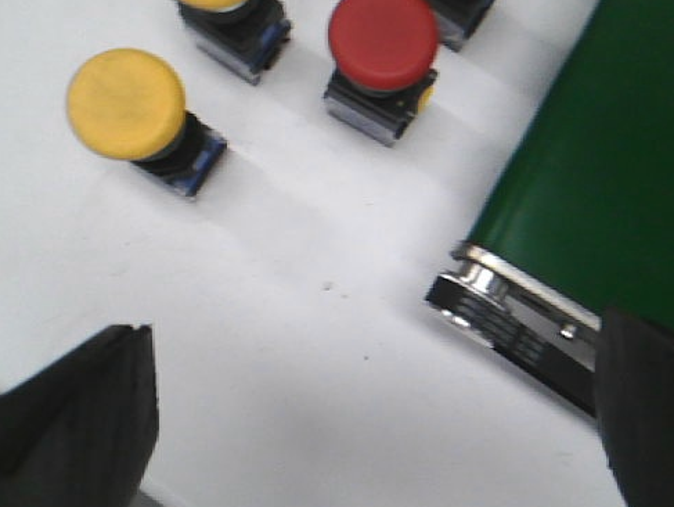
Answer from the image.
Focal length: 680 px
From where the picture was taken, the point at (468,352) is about 28.6 centimeters away.
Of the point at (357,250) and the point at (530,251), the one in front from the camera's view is the point at (530,251).
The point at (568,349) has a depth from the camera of 23.2 centimeters.
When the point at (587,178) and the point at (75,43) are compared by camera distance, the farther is the point at (75,43).
